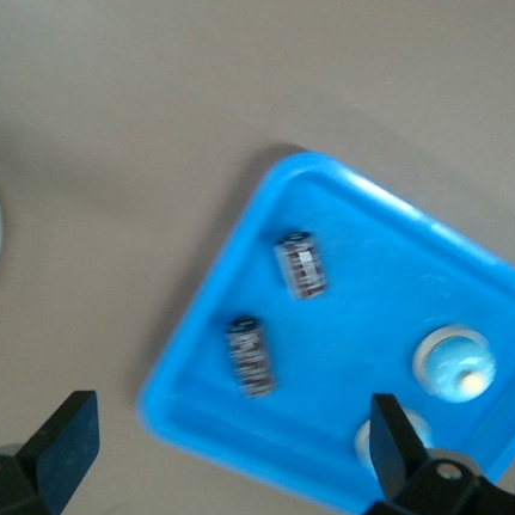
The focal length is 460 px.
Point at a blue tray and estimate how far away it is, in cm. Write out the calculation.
Position in the image: (406, 279)
Endpoints: (297, 492), (450, 229)
Span in the image = sqrt((450 - 297)**2 + (492 - 229)**2) = 304 px
Physical span ~ 26.2 cm
Depth = focal length * physical span / span in the image = 460 * 26.2 / 304 = 39.6 cm
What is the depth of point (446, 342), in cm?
39.9
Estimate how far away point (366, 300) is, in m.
0.394
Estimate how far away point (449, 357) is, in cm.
38.8
